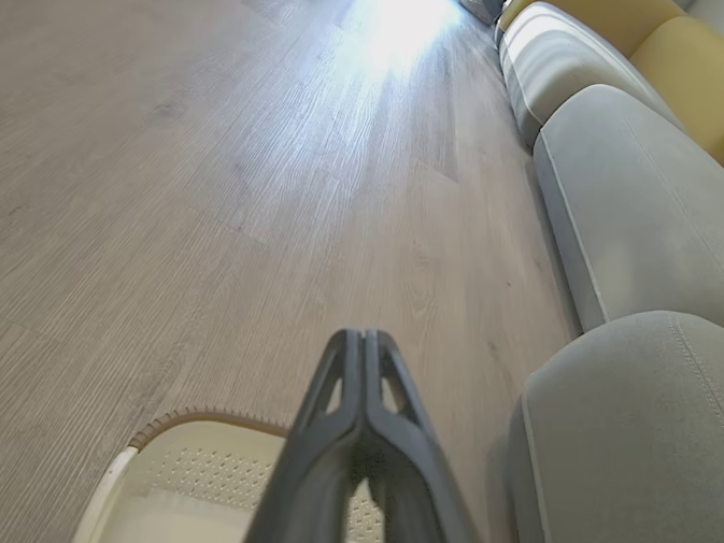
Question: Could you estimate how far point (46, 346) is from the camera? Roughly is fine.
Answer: 555 millimetres.

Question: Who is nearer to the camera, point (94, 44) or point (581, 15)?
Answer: Point (94, 44).

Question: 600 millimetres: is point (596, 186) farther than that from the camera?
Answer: Yep.

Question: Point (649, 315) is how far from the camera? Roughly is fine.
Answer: 621 millimetres.

